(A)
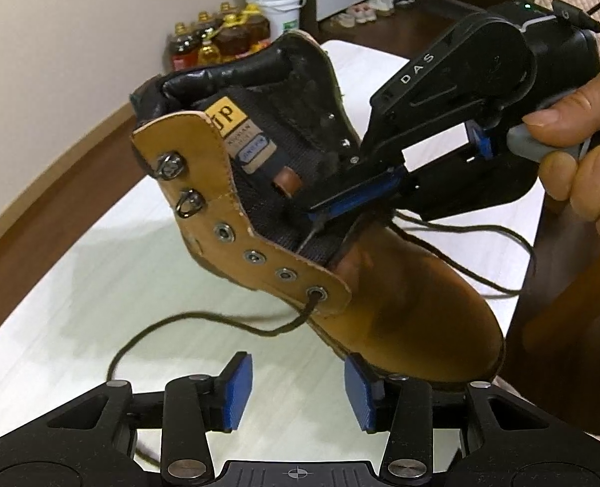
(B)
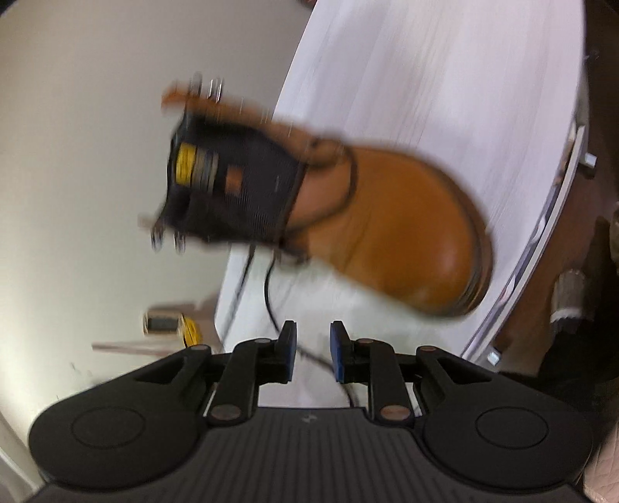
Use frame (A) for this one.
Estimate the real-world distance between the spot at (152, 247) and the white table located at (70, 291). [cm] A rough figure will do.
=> 10 cm
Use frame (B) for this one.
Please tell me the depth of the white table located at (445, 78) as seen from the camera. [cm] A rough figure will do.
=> 19 cm
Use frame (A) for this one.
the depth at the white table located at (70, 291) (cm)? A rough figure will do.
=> 31 cm
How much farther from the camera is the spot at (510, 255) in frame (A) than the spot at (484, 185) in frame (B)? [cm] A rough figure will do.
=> 14 cm
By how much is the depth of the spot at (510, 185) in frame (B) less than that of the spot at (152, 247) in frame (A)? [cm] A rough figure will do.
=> 18 cm
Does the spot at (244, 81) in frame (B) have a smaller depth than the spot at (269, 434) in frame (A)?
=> no
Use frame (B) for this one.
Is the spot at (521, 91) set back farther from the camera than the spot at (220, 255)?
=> no
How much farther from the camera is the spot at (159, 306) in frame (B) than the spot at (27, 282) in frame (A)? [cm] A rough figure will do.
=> 58 cm
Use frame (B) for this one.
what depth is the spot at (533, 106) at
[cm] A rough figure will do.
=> 14 cm
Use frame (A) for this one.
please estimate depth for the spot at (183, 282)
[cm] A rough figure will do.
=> 32 cm
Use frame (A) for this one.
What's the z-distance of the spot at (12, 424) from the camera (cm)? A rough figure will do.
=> 23 cm
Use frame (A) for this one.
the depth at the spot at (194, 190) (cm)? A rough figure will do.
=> 16 cm
